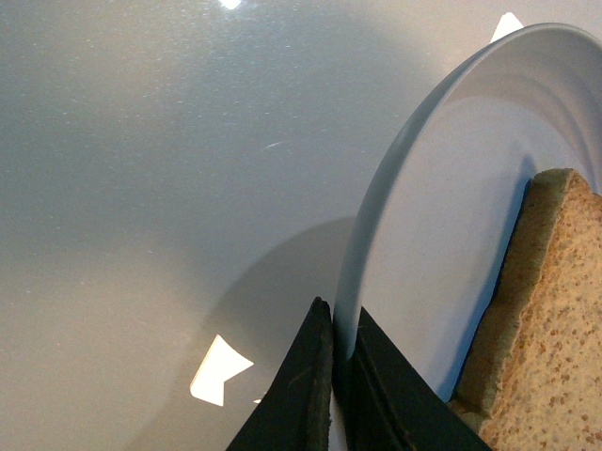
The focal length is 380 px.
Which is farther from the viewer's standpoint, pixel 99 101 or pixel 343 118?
pixel 343 118

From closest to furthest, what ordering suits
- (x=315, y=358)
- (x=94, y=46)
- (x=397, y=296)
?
(x=315, y=358) → (x=397, y=296) → (x=94, y=46)

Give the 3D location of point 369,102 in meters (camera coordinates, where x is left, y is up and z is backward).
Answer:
(-0.041, 0.076, -0.221)

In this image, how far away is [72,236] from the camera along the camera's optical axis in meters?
0.158

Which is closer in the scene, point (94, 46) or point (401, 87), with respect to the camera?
point (94, 46)

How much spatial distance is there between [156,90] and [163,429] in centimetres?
15.6

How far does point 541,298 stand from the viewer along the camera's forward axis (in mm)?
133

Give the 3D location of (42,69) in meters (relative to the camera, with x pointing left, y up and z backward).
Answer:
(0.107, 0.067, -0.154)

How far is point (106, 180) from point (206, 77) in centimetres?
6.8

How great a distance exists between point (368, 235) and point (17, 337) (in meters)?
0.148

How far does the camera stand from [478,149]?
0.451ft

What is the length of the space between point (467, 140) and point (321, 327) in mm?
92

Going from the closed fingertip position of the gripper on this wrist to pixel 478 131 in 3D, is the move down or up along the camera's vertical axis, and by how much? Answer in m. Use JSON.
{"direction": "up", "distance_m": 0.058}

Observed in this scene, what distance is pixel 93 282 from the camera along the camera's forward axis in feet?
0.527

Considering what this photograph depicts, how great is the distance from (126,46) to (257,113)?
6.5cm

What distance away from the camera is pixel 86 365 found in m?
0.157

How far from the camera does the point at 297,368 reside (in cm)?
7.3

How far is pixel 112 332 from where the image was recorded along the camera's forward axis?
0.162 m

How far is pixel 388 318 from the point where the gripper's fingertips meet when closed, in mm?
25

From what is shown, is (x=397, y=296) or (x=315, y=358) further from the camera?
(x=397, y=296)

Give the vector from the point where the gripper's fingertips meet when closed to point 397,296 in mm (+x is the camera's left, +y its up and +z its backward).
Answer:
(-22, 1, -18)

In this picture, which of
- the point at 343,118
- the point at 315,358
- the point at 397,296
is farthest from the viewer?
the point at 343,118

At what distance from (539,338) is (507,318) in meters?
0.012

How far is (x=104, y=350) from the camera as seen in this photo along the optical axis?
6.33 inches

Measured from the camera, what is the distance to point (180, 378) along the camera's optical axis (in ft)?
0.569

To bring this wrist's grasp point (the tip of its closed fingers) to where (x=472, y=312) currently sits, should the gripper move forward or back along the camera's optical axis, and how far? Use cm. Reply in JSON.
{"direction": "forward", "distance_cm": 3.9}

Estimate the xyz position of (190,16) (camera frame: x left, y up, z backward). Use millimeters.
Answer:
(53, 103, -179)
